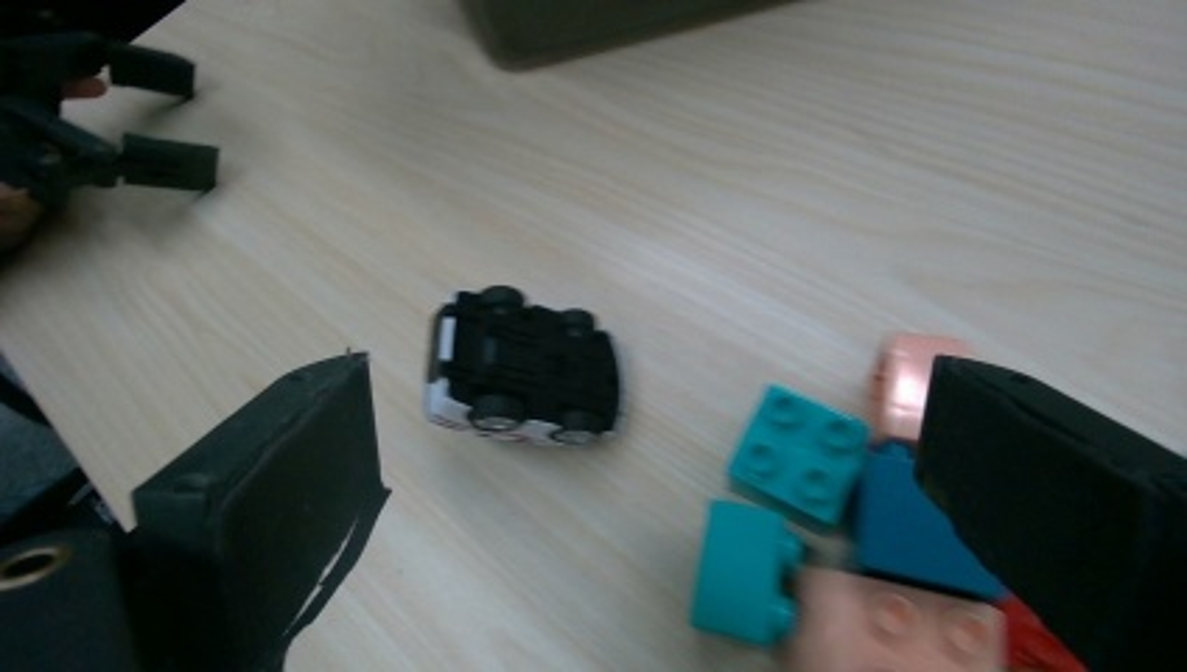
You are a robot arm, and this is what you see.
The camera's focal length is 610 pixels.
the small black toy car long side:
6.1 centimetres
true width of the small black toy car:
4.3 centimetres
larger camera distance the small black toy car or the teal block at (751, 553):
the small black toy car
